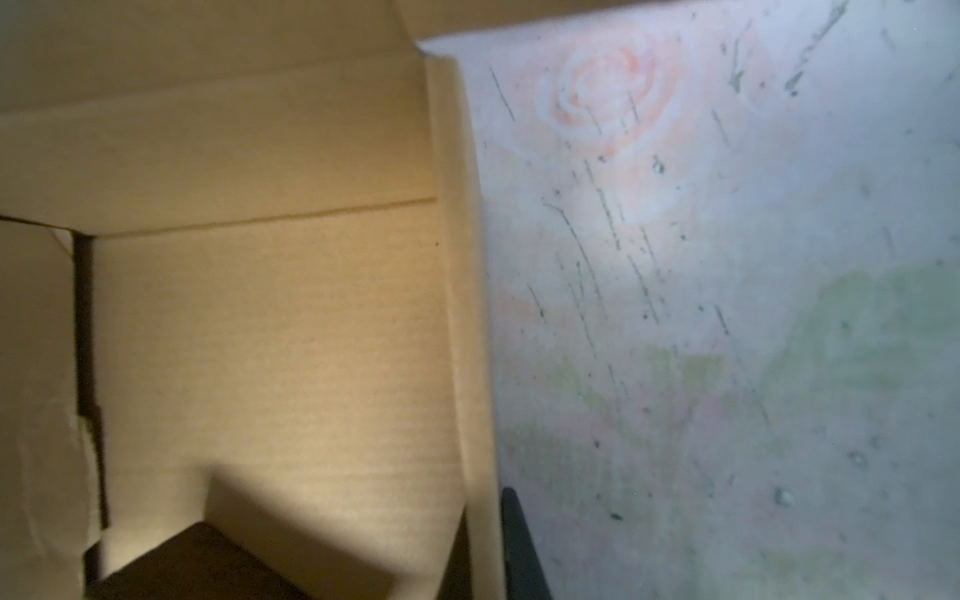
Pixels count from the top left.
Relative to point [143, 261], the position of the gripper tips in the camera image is lower.
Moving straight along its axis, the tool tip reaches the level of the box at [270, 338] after 33 millimetres.
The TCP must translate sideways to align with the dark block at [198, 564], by 83 millimetres left.
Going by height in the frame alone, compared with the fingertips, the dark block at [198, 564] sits lower.
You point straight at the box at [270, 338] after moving 69 millimetres left and 32 millimetres up.
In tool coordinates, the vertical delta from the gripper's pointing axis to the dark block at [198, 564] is 16 millimetres down.
